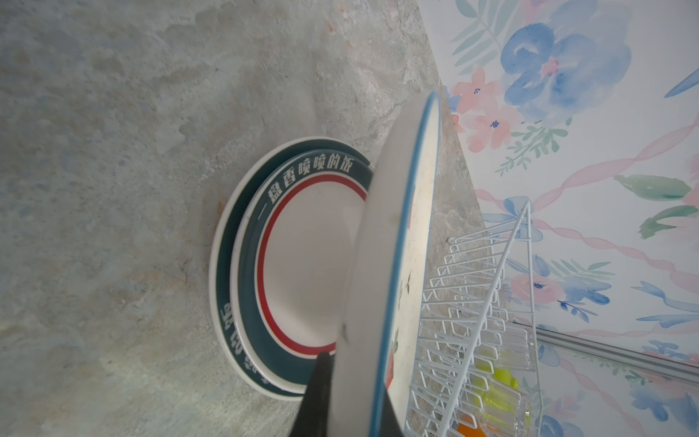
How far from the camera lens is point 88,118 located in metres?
0.12

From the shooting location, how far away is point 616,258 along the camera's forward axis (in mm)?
513

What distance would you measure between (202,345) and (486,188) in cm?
57.4

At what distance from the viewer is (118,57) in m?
0.13

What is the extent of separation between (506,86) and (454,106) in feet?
0.26

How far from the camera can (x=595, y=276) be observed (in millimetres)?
571

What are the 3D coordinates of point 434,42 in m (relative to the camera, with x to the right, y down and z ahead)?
(0.144, -0.270, 0.387)

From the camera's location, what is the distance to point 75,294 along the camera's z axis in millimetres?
120

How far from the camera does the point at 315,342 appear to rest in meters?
0.21

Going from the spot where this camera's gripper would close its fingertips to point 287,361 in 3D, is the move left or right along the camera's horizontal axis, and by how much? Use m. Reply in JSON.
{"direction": "left", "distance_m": 0.041}

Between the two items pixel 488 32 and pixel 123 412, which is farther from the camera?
pixel 488 32

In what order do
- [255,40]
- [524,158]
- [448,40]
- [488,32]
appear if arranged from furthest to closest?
[524,158] > [448,40] > [488,32] > [255,40]

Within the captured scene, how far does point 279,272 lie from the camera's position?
0.19 metres

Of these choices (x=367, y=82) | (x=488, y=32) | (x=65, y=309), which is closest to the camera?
(x=65, y=309)

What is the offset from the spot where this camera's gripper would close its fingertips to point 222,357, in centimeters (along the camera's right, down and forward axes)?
(-8.3, 3.5, 7.5)

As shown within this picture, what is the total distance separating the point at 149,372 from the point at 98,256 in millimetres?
68

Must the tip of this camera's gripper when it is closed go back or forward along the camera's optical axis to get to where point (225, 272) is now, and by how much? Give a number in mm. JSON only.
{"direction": "forward", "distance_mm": 52}

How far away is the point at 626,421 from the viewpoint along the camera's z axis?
631 mm

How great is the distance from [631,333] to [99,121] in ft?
3.50

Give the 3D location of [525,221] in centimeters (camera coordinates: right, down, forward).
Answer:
(41.3, -0.7, 55.5)

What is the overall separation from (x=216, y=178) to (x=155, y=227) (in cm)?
4.4

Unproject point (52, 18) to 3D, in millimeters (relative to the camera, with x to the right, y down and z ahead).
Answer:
(-136, -90, 114)

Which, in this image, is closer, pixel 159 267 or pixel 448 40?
pixel 159 267

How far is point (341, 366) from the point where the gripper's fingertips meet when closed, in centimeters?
4.0

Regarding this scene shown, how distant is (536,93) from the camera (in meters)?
0.38

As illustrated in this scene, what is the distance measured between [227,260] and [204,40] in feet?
0.44

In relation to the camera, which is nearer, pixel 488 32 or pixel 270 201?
pixel 270 201
